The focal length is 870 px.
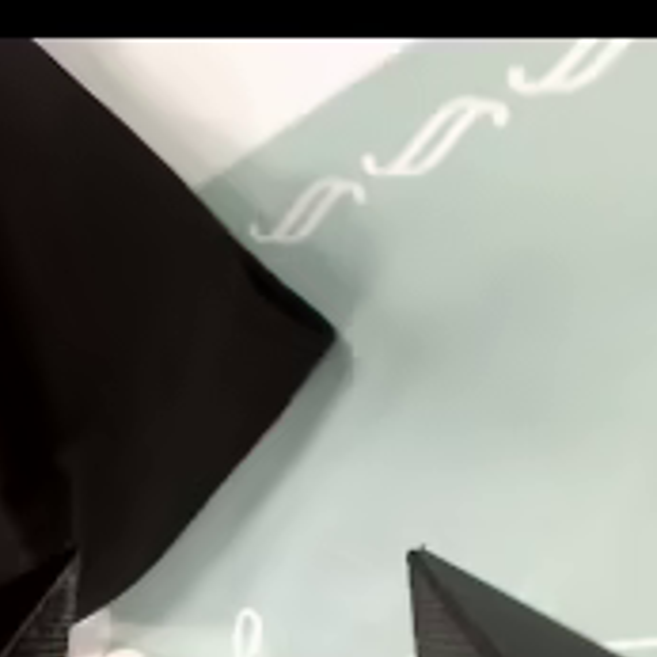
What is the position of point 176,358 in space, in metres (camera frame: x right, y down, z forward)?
(-0.042, 0.008, 0.237)

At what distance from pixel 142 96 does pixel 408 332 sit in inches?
3.59

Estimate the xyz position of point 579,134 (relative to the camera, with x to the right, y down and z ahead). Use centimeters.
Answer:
(4.7, -3.6, 17.3)

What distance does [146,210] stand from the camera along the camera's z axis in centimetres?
22.6

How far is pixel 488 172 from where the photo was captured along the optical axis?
18.4 cm

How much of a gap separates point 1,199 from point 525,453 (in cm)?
15.1

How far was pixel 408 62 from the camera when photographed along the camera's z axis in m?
0.187

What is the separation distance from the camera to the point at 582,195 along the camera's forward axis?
17.6cm

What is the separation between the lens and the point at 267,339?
224 mm

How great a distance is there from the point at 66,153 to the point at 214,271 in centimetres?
5.0

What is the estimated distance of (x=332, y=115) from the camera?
7.82 inches

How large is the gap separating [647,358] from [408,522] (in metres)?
0.073

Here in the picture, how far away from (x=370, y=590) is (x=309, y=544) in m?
0.021

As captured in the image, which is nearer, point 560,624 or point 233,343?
point 560,624

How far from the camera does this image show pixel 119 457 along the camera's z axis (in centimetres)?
25.5

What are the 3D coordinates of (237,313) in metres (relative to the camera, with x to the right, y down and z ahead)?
(-0.024, -0.004, 0.225)

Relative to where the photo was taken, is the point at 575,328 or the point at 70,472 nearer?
the point at 575,328

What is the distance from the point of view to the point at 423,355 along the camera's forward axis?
20.4cm

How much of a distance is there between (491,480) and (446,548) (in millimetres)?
25

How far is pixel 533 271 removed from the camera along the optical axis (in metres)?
0.185

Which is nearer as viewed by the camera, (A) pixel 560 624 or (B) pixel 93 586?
(A) pixel 560 624
